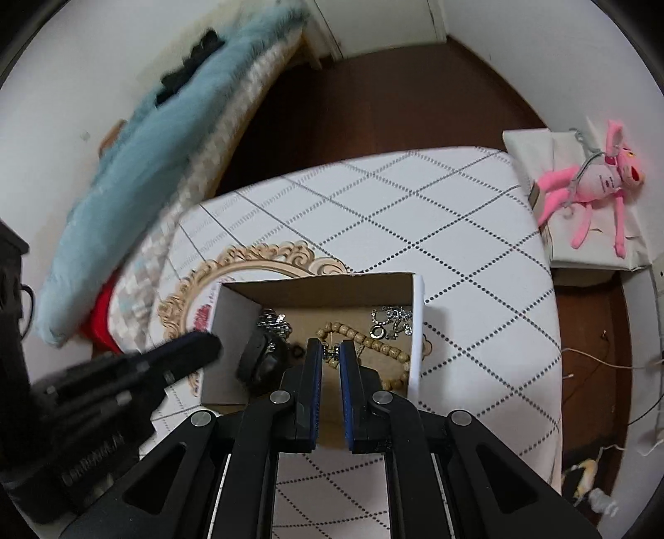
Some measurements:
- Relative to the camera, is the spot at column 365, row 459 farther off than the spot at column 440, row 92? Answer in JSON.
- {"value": false}
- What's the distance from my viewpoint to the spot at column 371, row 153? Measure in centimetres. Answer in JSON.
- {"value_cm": 92.4}
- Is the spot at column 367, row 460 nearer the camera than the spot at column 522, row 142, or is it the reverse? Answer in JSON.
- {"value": "spot at column 367, row 460"}
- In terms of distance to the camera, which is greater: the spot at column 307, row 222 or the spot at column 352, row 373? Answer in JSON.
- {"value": "spot at column 307, row 222"}
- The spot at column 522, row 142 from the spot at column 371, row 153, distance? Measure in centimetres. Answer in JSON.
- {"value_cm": 59.2}
